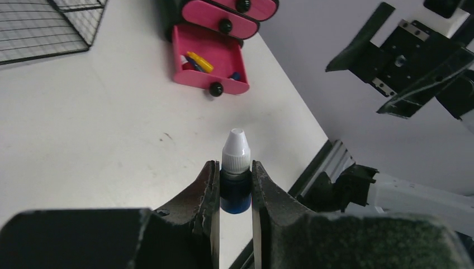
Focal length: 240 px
Query: If the photo is revealed on screen with a downward wipe, which of the round black knob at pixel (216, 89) or the ribbed white cap at pixel (236, 151) shows up first?
Result: the round black knob
Query: If you rotated this photo by 180 degrees, would the round black knob be the lower of the two, compared with the ribbed white cap at pixel (236, 151)?
Result: yes
